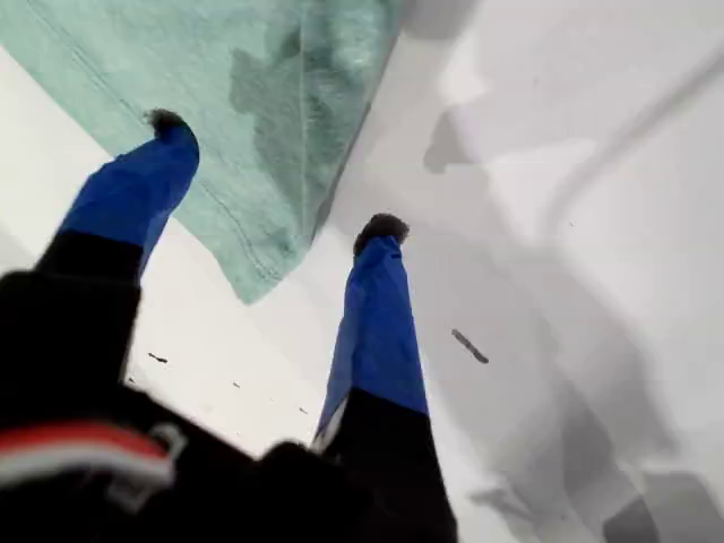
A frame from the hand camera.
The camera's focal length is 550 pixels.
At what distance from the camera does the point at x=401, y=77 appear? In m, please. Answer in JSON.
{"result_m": 0.15}
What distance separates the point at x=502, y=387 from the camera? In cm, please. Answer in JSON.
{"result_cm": 19}
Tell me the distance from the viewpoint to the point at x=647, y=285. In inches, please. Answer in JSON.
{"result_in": 6}
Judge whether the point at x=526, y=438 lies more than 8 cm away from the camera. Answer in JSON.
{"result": true}
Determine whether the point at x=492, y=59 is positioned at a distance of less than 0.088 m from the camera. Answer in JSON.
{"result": false}
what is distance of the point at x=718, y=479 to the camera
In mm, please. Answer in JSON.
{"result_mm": 178}
